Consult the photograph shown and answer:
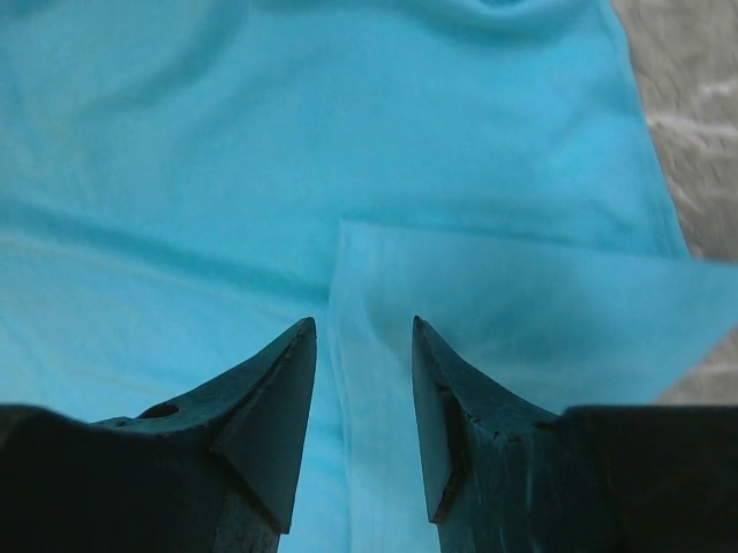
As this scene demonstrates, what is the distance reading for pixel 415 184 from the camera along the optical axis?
17.9 centimetres

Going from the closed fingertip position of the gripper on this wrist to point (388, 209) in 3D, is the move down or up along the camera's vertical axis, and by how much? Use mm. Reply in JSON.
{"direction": "up", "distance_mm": 45}

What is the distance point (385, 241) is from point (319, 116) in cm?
5.5

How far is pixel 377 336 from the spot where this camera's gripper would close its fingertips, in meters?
0.058

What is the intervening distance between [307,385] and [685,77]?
162 millimetres

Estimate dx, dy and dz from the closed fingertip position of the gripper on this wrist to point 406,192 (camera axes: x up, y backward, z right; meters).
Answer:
(0.051, -0.031, 0.017)

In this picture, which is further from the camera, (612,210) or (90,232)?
(90,232)

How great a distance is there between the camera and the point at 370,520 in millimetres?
251

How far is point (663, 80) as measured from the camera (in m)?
0.154

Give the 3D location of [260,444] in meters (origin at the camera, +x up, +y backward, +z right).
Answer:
(-0.031, -0.082, -0.021)

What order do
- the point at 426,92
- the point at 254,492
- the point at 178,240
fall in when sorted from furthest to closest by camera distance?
the point at 178,240 > the point at 426,92 > the point at 254,492

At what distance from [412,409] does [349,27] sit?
167mm

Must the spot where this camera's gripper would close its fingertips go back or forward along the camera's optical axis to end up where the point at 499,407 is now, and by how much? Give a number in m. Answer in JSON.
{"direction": "back", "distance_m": 0.072}

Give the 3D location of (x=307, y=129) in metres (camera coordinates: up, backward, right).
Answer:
(0.056, -0.177, -0.028)

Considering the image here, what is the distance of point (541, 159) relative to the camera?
0.168 m

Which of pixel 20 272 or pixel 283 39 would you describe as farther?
pixel 20 272

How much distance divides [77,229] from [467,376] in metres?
0.198

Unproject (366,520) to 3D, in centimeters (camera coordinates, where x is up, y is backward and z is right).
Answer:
(-13.8, -25.2, -0.7)

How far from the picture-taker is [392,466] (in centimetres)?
23.4

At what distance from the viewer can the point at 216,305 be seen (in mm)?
213

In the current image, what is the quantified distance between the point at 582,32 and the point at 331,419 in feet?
0.641

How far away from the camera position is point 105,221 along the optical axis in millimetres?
204

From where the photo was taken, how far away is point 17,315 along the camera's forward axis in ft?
0.760

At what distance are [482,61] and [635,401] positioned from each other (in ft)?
0.526

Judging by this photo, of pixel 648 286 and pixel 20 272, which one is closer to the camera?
pixel 648 286

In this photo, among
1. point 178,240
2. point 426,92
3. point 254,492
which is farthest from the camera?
point 178,240

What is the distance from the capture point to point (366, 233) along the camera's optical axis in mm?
189
